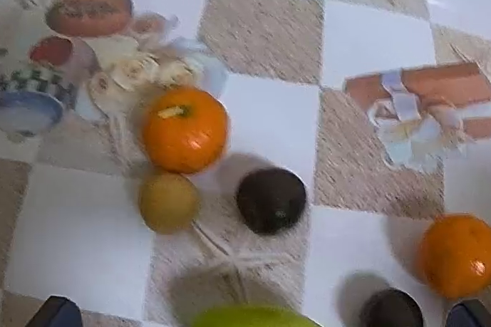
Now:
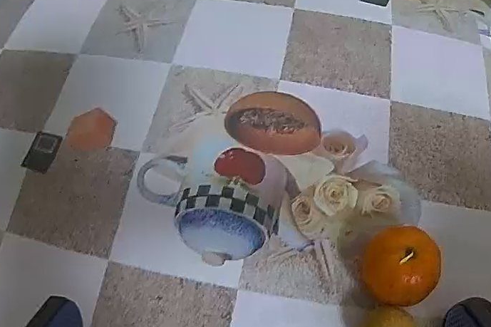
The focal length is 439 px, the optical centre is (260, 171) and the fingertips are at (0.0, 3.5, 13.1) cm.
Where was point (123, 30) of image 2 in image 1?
out of view
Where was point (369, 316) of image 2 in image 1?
[149, 183]
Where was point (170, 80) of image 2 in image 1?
out of view
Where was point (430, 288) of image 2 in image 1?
[215, 154]
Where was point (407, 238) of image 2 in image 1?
[181, 97]
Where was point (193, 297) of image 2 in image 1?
out of view
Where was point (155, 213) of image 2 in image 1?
out of view
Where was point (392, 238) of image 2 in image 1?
[167, 98]
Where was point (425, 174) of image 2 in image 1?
[237, 48]
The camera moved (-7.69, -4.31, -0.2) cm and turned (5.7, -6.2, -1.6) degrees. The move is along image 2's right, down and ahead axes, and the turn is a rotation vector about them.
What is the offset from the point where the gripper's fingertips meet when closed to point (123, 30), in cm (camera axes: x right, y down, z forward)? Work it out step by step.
In image 1: out of view, so can't triangulate
Estimated depth ≈ 27.3 cm
Right of the camera ≈ -9.1 cm
Down from the camera ≈ -9.4 cm
From the fingertips = (right, down, depth) - fingertips = (-9.1, -9.4, 27.3) - (0.0, 3.5, 13.1) = (-9.1, -12.9, 14.2) cm
If I closed now, would that point be between the fingertips? no
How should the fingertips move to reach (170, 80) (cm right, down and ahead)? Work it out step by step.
In image 1: out of view, so can't triangulate
Estimated depth ≈ 25.4 cm
Right of the camera ≈ -5.3 cm
Down from the camera ≈ -5.4 cm
From the fingertips = (right, down, depth) - fingertips = (-5.3, -5.4, 25.4) - (0.0, 3.5, 13.1) = (-5.3, -8.9, 12.3) cm
If I closed now, would that point be between the fingertips? no
